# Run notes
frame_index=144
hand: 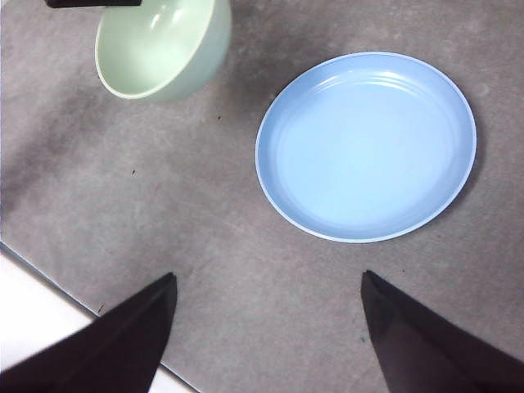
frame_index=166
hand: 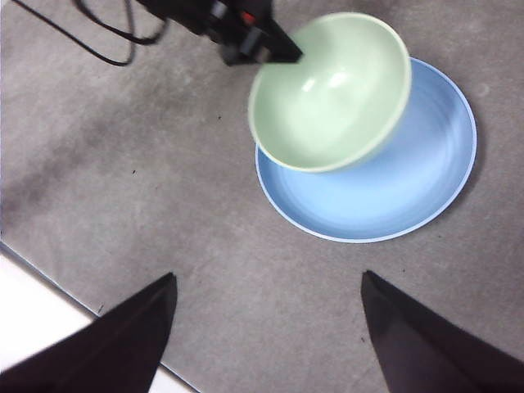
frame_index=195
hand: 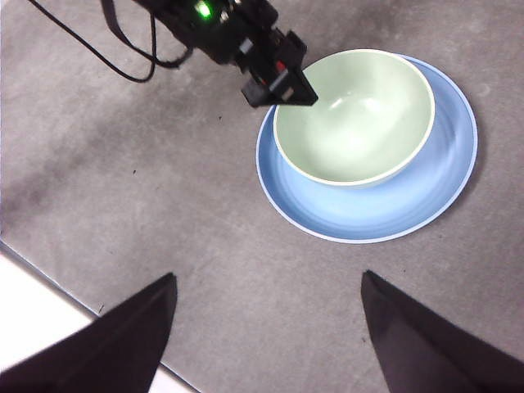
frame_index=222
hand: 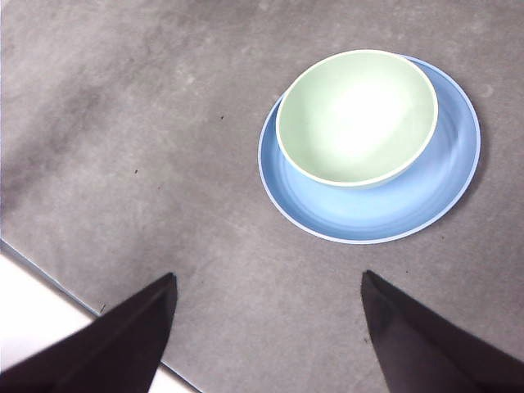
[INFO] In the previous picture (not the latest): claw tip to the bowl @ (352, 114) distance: 300 millimetres
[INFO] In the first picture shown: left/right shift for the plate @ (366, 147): right by 96 millimetres
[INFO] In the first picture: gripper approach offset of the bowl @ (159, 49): 283 millimetres
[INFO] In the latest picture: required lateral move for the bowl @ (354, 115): right
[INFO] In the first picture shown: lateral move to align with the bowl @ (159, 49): left by 106 millimetres
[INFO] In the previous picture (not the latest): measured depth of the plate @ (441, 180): 330 millimetres
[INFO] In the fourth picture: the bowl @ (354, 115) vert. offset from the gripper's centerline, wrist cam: up by 10 millimetres
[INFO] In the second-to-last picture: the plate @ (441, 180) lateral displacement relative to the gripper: right by 153 millimetres
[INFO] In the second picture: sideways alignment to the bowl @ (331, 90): right by 59 millimetres
